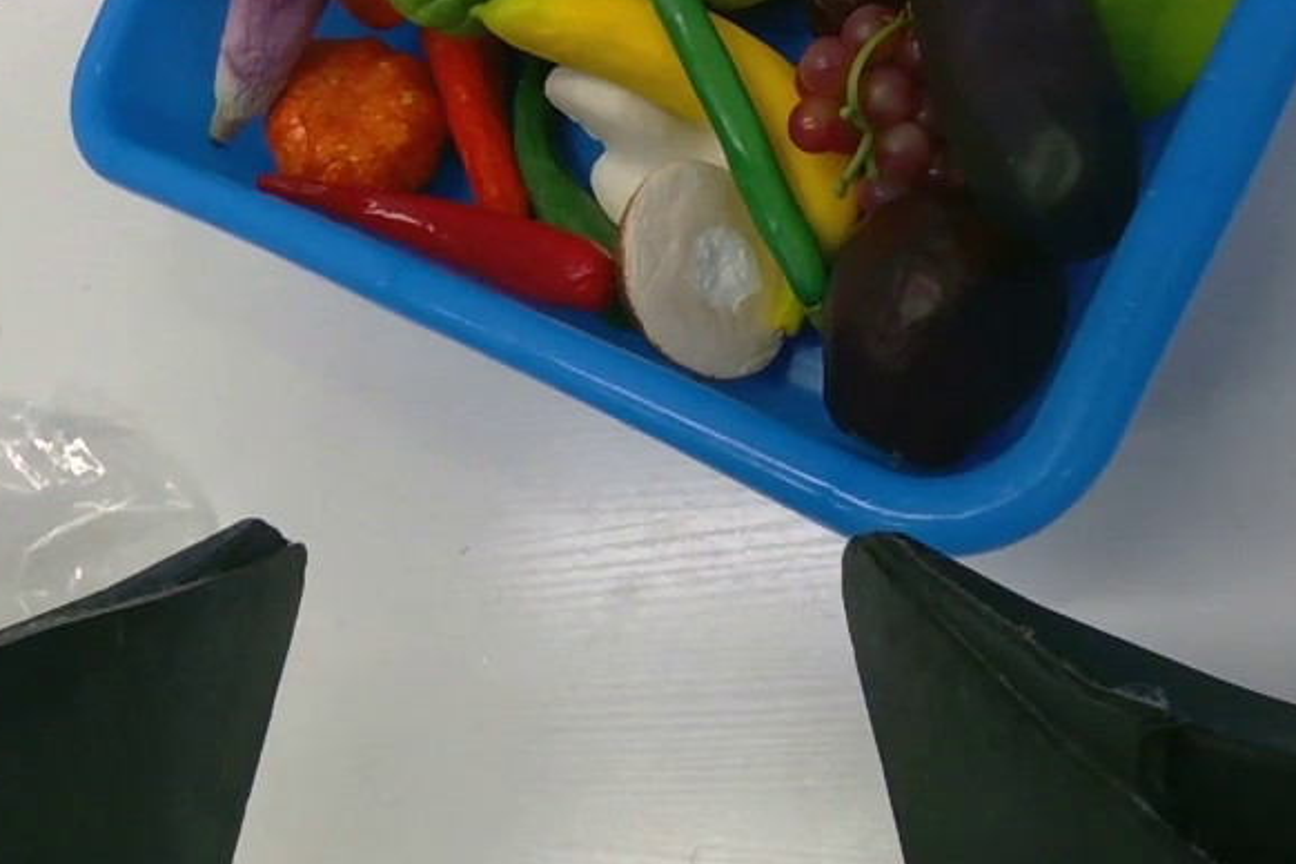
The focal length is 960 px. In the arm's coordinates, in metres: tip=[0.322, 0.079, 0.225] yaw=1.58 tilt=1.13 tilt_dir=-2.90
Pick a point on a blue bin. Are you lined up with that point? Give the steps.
Blue bin: pixel (718, 426)
Going straight down, the gripper lands at: (836, 597)
Error right in the image ≈ -0.005 m
Error up in the image ≈ 0.038 m
Image right, in the arm's axes = (cos(yaw), sin(yaw)) = (cos(1.58), sin(1.58)) = (-0.009, 1.000)
Image up, in the arm's axes = (-sin(yaw), cos(yaw)) = (-1.000, -0.009)
Move = error right * image right + error up * image up = -0.005 * (-0.009, 1.000) + 0.038 * (-1.000, -0.009) = (-0.038, -0.005) m
New position = tip + move = (0.322, 0.079) + (-0.038, -0.005) = (0.284, 0.074) m
Distance to move = sqrt((-0.038)^2 + (-0.005)^2) = 0.038 m
Lined up (within 0.02 m)? 0.038 >= 0.02, so no
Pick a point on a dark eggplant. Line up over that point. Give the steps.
Dark eggplant: pixel (1007, 59)
Going straight down, the gripper lands at: (836, 597)
Error right in the image ≈ 0.070 m
Error up in the image ≈ 0.136 m
Image right, in the arm's axes = (cos(yaw), sin(yaw)) = (cos(1.58), sin(1.58)) = (-0.009, 1.000)
Image up, in the arm's axes = (-sin(yaw), cos(yaw)) = (-1.000, -0.009)
Move = error right * image right + error up * image up = 0.070 * (-0.009, 1.000) + 0.136 * (-1.000, -0.009) = (-0.137, 0.069) m
New position = tip + move = (0.322, 0.079) + (-0.137, 0.069) = (0.185, 0.148) m
Distance to move = sqrt((-0.137)^2 + 0.069^2) = 0.153 m
Lined up before moving (within 0.02 m)? 0.153 >= 0.02, so no
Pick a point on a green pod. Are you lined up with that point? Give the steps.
Green pod: pixel (727, 101)
Going straight down, the gripper lands at: (836, 597)
Error right in the image ≈ -0.016 m
Error up in the image ≈ 0.163 m
Image right, in the arm's axes = (cos(yaw), sin(yaw)) = (cos(1.58), sin(1.58)) = (-0.009, 1.000)
Image up, in the arm's axes = (-sin(yaw), cos(yaw)) = (-1.000, -0.009)
Move = error right * image right + error up * image up = -0.016 * (-0.009, 1.000) + 0.163 * (-1.000, -0.009) = (-0.163, -0.017) m
New position = tip + move = (0.322, 0.079) + (-0.163, -0.017) = (0.159, 0.062) m
Distance to move = sqrt((-0.163)^2 + (-0.017)^2) = 0.164 m
Lined up (within 0.02 m)? 0.164 >= 0.02, so no
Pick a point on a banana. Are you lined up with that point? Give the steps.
Banana: pixel (629, 34)
Going straight down, the gripper lands at: (836, 597)
Error right in the image ≈ -0.050 m
Error up in the image ≈ 0.193 m
Image right, in the arm's axes = (cos(yaw), sin(yaw)) = (cos(1.58), sin(1.58)) = (-0.009, 1.000)
Image up, in the arm's axes = (-sin(yaw), cos(yaw)) = (-1.000, -0.009)
Move = error right * image right + error up * image up = -0.050 * (-0.009, 1.000) + 0.193 * (-1.000, -0.009) = (-0.193, -0.052) m
New position = tip + move = (0.322, 0.079) + (-0.193, -0.052) = (0.129, 0.027) m
Distance to move = sqrt((-0.193)^2 + (-0.052)^2) = 0.200 m
Lined up (within 0.02 m)? 0.200 >= 0.02, so no
